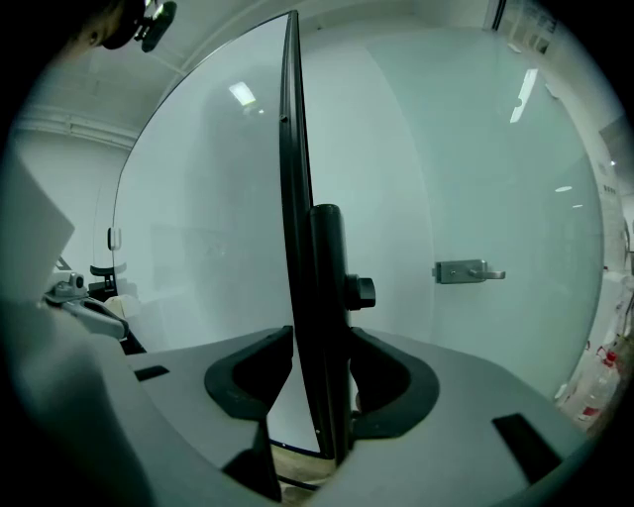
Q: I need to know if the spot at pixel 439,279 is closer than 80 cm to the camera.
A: Yes.
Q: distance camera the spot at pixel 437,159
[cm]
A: 36.3 cm.
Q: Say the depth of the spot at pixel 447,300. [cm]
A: 38.5 cm.
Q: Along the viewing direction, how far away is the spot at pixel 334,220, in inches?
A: 3.7 in.
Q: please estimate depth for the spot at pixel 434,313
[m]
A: 0.413 m.
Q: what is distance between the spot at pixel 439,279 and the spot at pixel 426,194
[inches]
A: 10.8 in.
